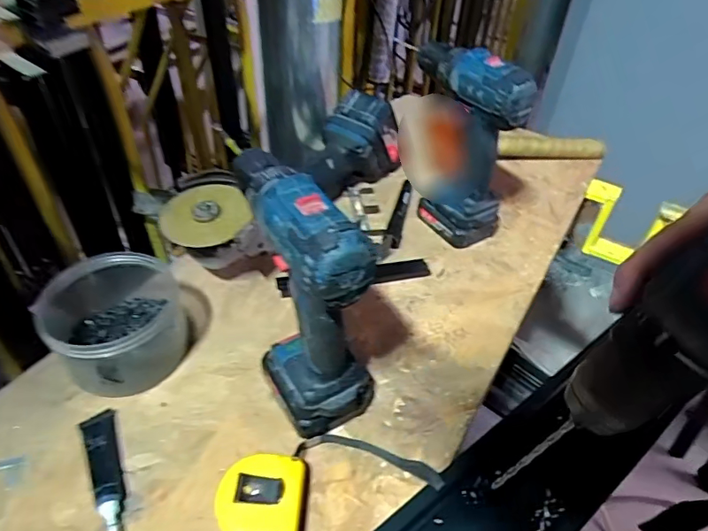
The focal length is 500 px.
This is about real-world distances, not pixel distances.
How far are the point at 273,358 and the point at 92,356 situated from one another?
0.15m

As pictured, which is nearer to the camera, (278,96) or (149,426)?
(149,426)

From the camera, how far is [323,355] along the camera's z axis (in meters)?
0.38

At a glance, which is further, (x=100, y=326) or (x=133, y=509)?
(x=100, y=326)

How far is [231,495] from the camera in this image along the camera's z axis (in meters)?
0.36

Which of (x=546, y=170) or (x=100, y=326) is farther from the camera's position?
(x=546, y=170)

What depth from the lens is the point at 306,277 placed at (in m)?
0.30

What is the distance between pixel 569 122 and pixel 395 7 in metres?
0.64

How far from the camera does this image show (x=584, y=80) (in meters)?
1.37

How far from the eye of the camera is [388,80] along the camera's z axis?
1168 millimetres

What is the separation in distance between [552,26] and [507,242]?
165.4 cm

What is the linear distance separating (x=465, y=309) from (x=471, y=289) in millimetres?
33

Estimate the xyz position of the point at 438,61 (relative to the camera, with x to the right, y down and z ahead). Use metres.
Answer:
(0.094, -0.226, 0.550)

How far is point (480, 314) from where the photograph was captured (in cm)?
54.4

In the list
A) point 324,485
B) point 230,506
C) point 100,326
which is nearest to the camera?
point 230,506

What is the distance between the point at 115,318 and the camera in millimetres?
501

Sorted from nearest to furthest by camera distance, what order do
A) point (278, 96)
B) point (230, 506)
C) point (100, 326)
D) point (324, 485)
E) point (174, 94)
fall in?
point (230, 506)
point (324, 485)
point (100, 326)
point (278, 96)
point (174, 94)

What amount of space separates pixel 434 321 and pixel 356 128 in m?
0.28

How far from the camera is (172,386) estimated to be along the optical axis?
46.5 centimetres

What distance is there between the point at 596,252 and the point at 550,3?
4.751ft

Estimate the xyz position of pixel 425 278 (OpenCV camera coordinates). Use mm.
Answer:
(83, 15, 578)

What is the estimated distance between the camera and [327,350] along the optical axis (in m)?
0.38

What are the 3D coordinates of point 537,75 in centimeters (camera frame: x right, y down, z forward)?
(78.6, -81.3, 212.8)
